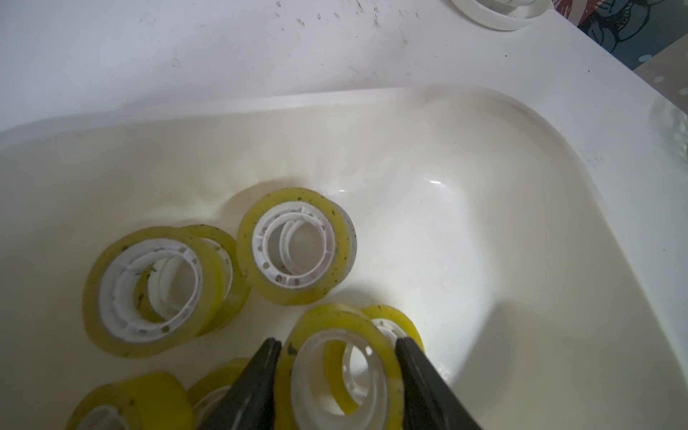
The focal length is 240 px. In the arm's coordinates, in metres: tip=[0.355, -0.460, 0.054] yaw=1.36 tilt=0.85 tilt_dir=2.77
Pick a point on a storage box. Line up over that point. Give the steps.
Storage box: at (484, 223)
Where the gripper would land: (339, 346)
Error right in the picture ~ 0.104 m
Error up in the picture ~ 0.062 m
Picture right, in the arm's axes = (cos(yaw), sin(yaw)) = (cos(1.36), sin(1.36)) = (0.209, 0.978)
Picture up, in the arm's axes = (-sin(yaw), cos(yaw)) = (-0.978, 0.209)
Move = error right * picture right + error up * picture up = 0.104 * (0.209, 0.978) + 0.062 * (-0.978, 0.209) = (-0.039, 0.115) m
Goal = tip + move = (0.355, -0.460) + (-0.039, 0.115) = (0.316, -0.345) m
Length of the move = sqrt((-0.039)**2 + 0.115**2) = 0.121 m
Lined up before moving (within 0.02 m)? 0.121 >= 0.02, so no
